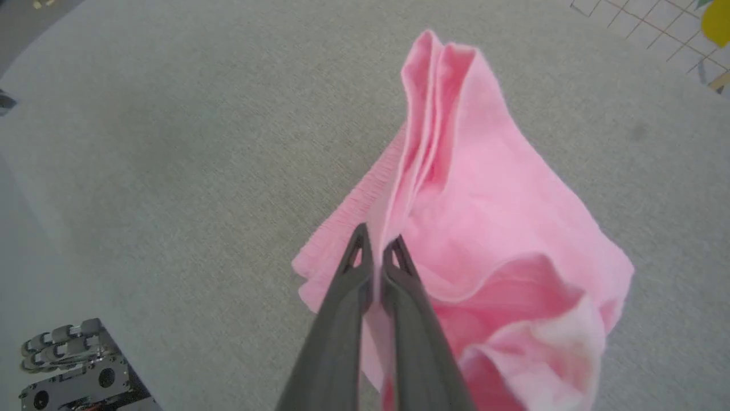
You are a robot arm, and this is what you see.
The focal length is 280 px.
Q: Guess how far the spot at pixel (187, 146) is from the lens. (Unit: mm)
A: 220 millimetres
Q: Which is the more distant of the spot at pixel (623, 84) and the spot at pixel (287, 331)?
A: the spot at pixel (623, 84)
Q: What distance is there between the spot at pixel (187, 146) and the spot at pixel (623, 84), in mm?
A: 352 millimetres
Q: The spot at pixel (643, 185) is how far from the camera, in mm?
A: 186 millimetres
